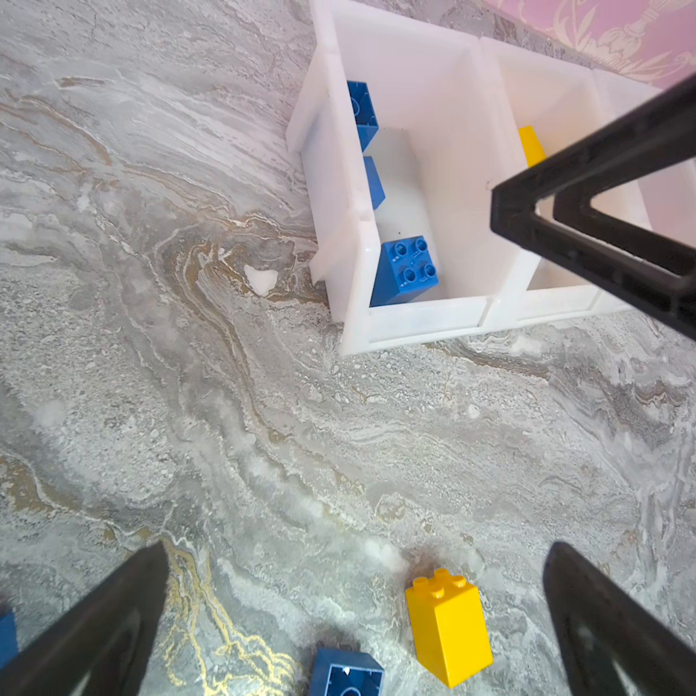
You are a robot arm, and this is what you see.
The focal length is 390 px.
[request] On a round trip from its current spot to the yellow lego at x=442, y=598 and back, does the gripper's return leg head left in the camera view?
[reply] yes
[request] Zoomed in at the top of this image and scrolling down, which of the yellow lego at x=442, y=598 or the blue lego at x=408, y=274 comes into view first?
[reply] the blue lego
